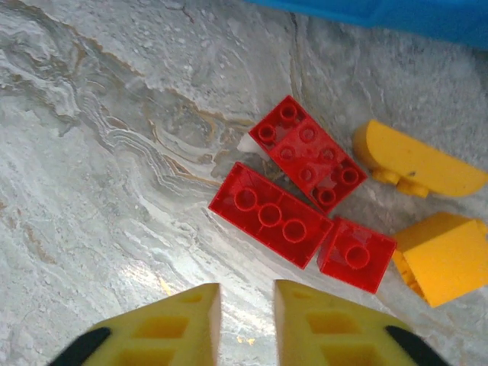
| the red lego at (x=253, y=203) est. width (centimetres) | 3.1 |
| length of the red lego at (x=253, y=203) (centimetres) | 6.3 |
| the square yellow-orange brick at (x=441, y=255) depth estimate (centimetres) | 14.7 |
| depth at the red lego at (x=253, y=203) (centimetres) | 16.9 |
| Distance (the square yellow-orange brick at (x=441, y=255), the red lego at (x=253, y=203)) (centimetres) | 9.8 |
